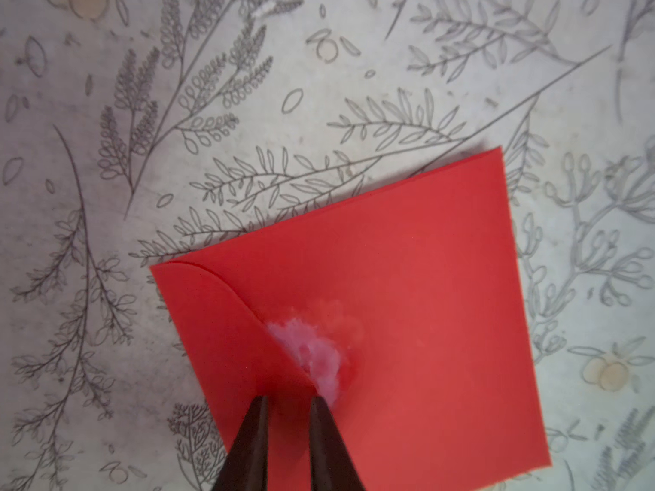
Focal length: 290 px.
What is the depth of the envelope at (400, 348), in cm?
9.3
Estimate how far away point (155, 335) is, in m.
0.09
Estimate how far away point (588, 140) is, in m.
0.09
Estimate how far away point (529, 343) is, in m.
0.10
